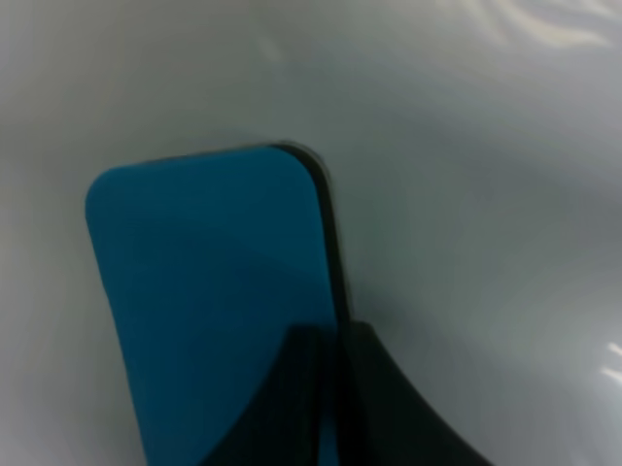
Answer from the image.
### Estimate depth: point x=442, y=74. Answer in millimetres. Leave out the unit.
114

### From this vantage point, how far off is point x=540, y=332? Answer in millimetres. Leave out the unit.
116

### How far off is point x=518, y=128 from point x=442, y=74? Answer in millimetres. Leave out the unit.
18

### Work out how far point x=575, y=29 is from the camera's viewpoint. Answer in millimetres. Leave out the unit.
108

